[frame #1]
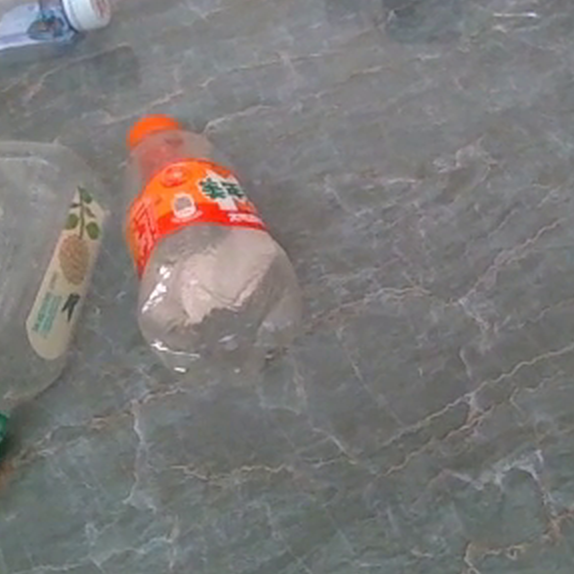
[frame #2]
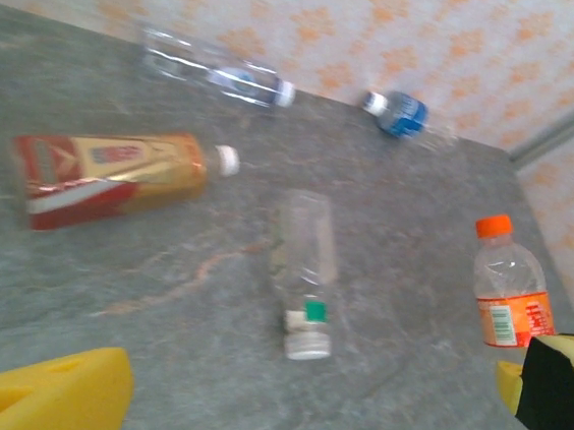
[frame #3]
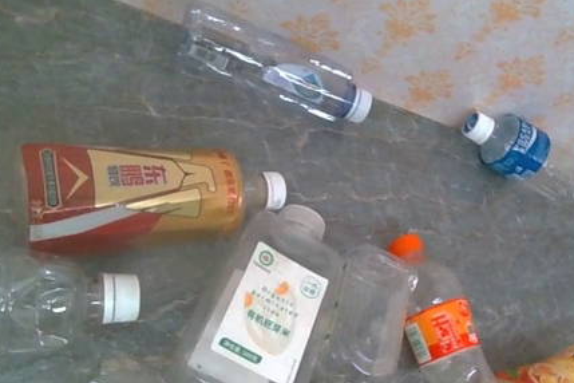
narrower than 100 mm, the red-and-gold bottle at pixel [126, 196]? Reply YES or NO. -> YES
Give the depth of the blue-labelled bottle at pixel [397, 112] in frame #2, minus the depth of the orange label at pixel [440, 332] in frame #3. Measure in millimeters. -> 166 mm
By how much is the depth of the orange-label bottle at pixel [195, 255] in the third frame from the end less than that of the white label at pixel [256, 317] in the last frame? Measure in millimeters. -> 53 mm
